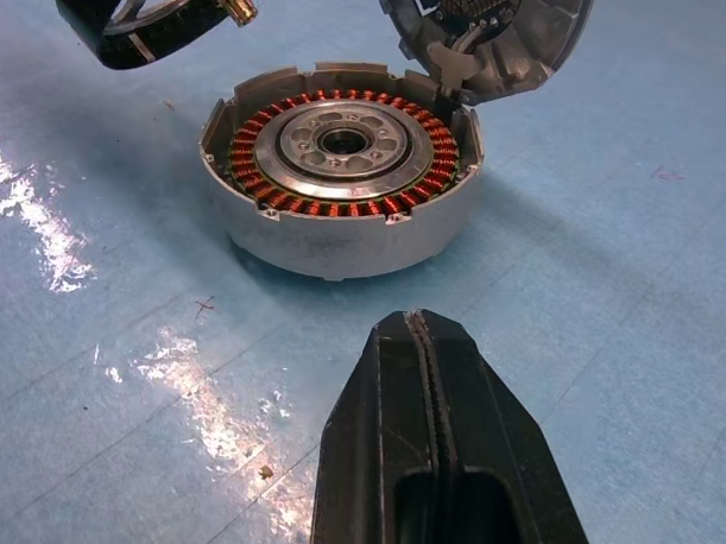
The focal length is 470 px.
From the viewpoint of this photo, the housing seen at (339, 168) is 15.2 cm away.
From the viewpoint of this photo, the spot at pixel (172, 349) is 14.1 cm away.
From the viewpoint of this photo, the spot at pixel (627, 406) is 13.1 cm away.
